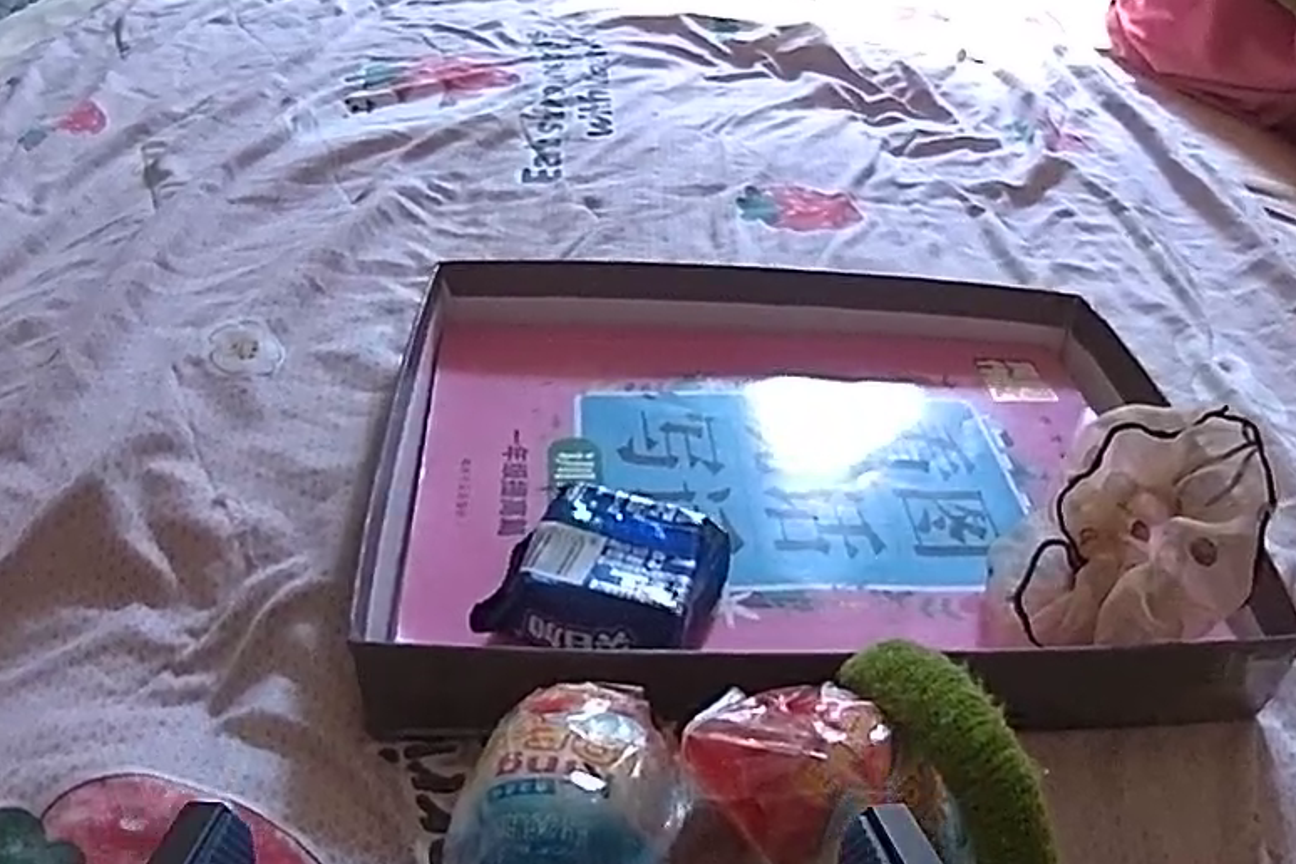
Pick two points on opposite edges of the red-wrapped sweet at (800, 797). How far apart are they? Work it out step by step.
True span ≈ 4.3 cm
Edges: (742, 842), (890, 729)
Span in pixels = √((890 − 742)² + (842 − 729)²) = 186 px
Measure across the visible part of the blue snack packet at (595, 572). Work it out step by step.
True span ≈ 6.2 cm
Edges: (513, 550), (716, 604)
Span in pixels = √((716 − 513)² + (604 − 550)²) = 210 px
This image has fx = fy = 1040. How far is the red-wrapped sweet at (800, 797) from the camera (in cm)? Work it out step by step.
Depth = focal length × true span / span in pixels = 1040 × 4.3 / 186 = 24.0 cm
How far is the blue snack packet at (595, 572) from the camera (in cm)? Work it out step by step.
Depth = focal length × true span / span in pixels = 1040 × 6.2 / 210 = 30.7 cm
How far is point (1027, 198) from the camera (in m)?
0.586
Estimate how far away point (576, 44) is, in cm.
71.8
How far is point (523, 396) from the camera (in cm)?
41.4
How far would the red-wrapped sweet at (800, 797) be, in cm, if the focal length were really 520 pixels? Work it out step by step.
Depth = focal length × true span / span in pixels = 520 × 4.3 / 186 = 12.0 cm
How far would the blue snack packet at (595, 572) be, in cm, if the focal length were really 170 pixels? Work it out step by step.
Depth = focal length × true span / span in pixels = 170 × 6.2 / 210 = 5.0 cm
